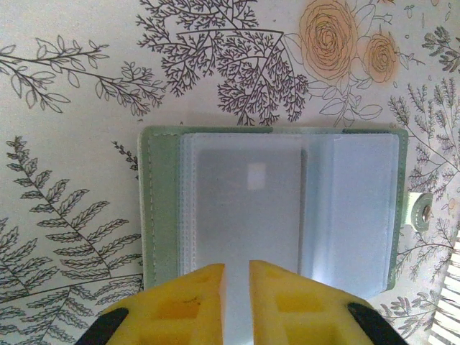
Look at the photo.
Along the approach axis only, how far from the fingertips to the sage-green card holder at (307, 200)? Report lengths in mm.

about 44 mm

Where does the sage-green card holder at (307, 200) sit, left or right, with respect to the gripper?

right

